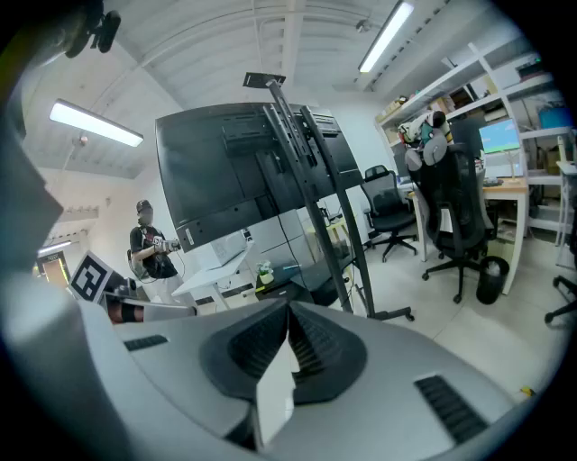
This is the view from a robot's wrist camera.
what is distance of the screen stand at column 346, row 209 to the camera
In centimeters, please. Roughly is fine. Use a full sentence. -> In this image, the depth of the screen stand at column 346, row 209 is roughly 66 cm.
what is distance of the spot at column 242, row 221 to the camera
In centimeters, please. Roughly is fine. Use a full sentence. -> In this image, the depth of the spot at column 242, row 221 is roughly 52 cm.
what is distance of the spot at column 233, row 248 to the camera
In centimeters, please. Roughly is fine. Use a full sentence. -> In this image, the depth of the spot at column 233, row 248 is roughly 127 cm.
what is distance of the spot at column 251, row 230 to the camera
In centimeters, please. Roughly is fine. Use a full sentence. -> In this image, the depth of the spot at column 251, row 230 is roughly 137 cm.
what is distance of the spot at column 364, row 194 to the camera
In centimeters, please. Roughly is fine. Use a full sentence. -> In this image, the depth of the spot at column 364, row 194 is roughly 193 cm.
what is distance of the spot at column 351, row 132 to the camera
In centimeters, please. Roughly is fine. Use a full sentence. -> In this image, the depth of the spot at column 351, row 132 is roughly 193 cm.
